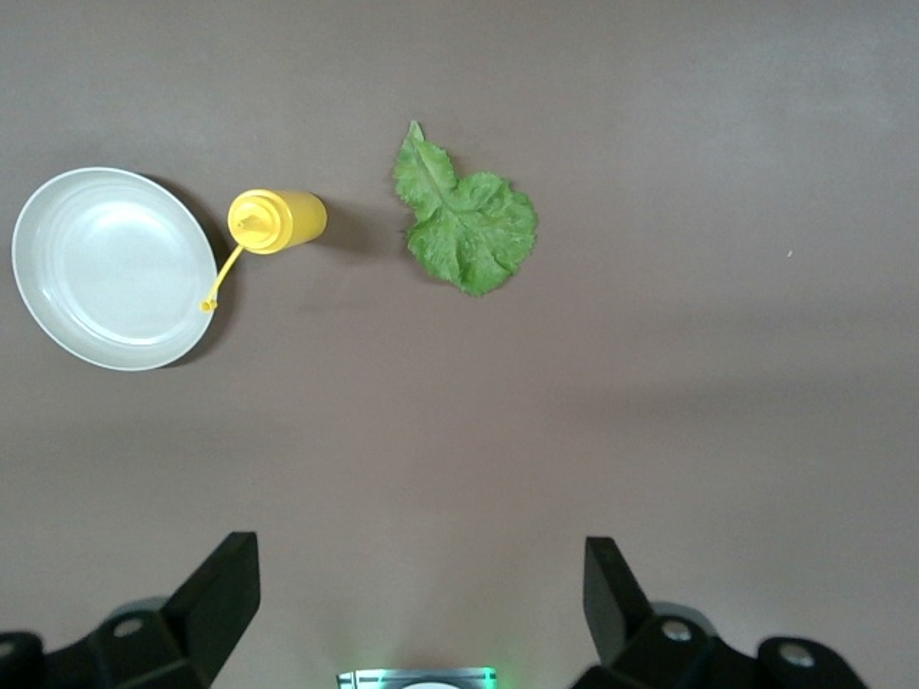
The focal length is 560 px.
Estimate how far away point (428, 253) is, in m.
0.530
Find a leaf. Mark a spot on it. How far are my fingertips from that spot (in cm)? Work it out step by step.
Where the fingertips would meet: pixel (426, 549), depth ~ 16.4 cm
Leaf: pixel (474, 233), depth ~ 53.8 cm
Ahead = object depth - fingertip depth = 53.8 - 16.4 = 37.4 cm
Right of the fingertips ~ 2.2 cm
Down from the fingertips ~ -17.0 cm
Straight-line distance = sqrt(ahead**2 + right**2 + down**2) = sqrt(37.4**2 + 2.2**2 + (-17.0)**2) = 41.1 cm
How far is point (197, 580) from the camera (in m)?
0.123
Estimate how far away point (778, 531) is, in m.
0.630
